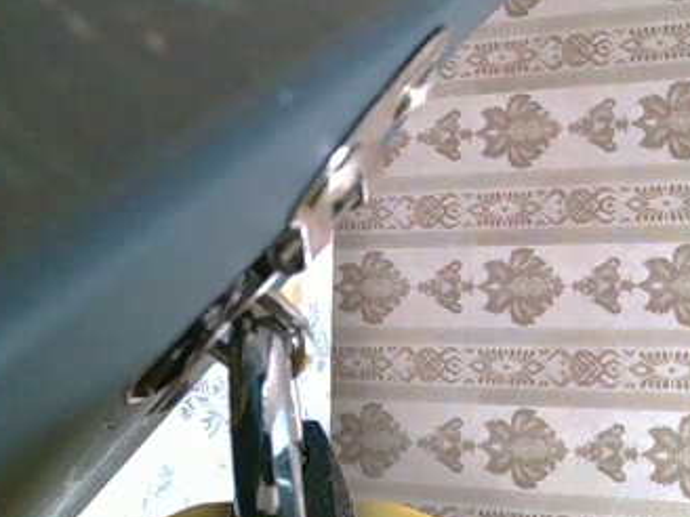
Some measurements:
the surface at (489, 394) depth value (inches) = 29.2
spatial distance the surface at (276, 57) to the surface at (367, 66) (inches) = 0.4
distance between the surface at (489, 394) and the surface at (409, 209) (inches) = 7.2
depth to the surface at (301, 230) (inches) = 3.2
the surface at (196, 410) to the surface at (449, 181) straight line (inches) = 15.3
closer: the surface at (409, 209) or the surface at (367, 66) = surface at (367, 66)
